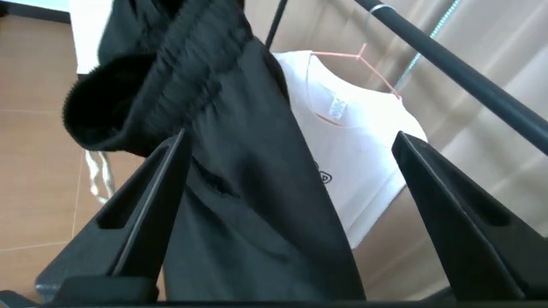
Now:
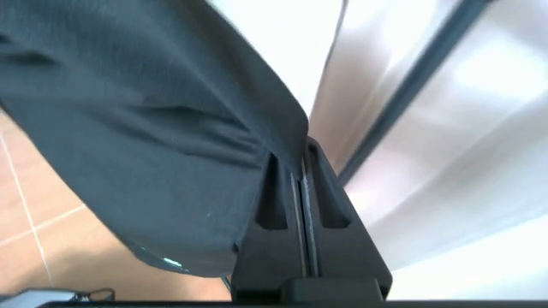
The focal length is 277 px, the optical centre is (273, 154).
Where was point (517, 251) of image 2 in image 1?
out of view
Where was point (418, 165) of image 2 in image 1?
out of view
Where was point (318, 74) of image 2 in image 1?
[384, 204]
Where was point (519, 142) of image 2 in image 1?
out of view
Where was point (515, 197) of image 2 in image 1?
out of view
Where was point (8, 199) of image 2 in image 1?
[65, 206]
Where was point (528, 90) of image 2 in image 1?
out of view
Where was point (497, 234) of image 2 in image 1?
out of view
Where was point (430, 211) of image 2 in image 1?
out of view
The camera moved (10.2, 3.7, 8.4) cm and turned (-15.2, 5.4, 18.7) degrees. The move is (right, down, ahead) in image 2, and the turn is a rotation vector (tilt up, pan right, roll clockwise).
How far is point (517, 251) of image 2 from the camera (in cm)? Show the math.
Same point in image 1: out of view, so can't triangulate
Estimated depth ≈ 50.9 cm
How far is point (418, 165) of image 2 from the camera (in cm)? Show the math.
Same point in image 1: out of view, so can't triangulate
Estimated depth ≈ 59.6 cm
